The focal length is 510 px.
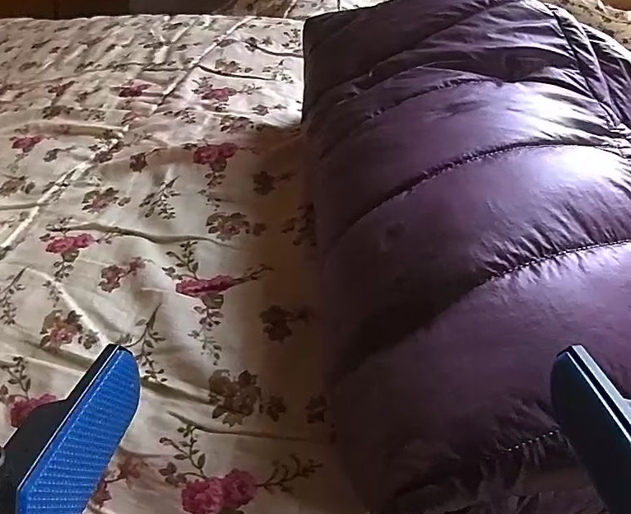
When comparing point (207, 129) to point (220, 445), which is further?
point (207, 129)

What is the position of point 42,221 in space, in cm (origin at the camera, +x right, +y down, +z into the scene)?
(-18.8, -2.1, 31.3)

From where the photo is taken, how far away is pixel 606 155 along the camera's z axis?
7.92 inches

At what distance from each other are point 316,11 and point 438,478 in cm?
68.2

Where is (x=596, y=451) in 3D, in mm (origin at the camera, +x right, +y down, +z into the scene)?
(54, 39, 83)

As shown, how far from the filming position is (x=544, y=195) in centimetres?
17.7

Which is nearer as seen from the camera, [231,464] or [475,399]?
[475,399]

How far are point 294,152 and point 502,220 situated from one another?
8.27 inches

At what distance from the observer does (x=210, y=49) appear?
0.502m

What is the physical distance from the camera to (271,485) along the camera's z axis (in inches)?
7.66

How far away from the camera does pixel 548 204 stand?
174mm

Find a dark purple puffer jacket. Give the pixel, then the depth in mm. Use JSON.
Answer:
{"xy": [503, 213], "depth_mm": 176}

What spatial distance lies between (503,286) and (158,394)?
15.9cm

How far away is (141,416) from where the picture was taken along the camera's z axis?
0.216 metres

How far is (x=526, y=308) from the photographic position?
149 millimetres

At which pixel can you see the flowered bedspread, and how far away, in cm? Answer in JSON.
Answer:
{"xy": [18, 189], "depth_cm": 34.4}

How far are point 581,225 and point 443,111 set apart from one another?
93 millimetres

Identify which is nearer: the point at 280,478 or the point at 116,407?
the point at 116,407

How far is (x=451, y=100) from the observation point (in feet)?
0.768
